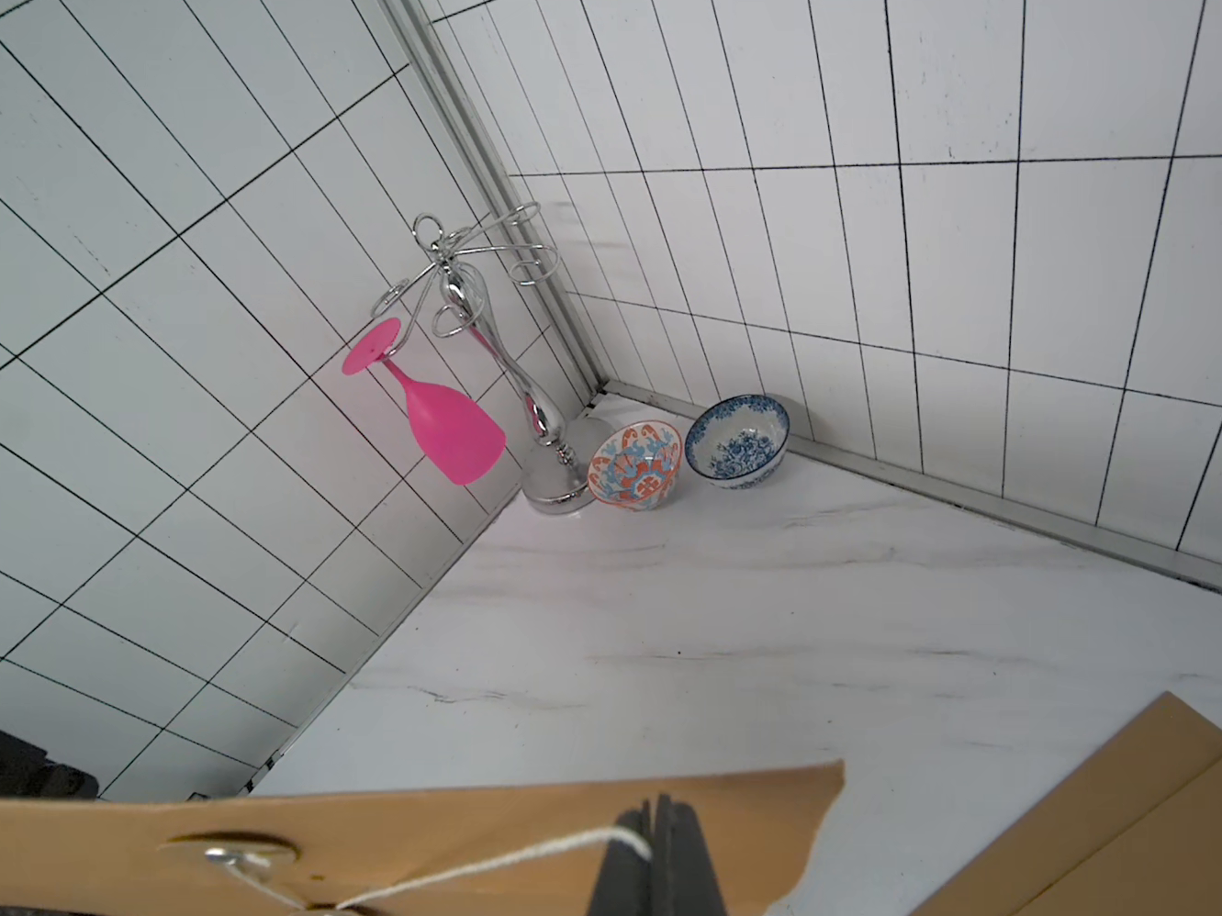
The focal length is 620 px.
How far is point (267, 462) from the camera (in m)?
0.695
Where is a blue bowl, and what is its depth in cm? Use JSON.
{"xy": [739, 443], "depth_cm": 72.5}
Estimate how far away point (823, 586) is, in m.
0.593
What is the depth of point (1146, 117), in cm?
31.7
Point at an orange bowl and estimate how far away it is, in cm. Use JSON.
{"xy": [633, 466], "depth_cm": 76.9}
